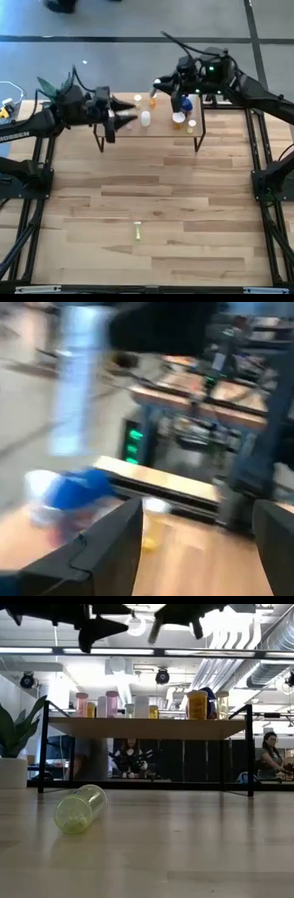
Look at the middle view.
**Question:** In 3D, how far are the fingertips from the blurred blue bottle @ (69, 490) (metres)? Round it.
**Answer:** Straight-line range from the fingertips to the blurred blue bottle @ (69, 490): 0.22 m.

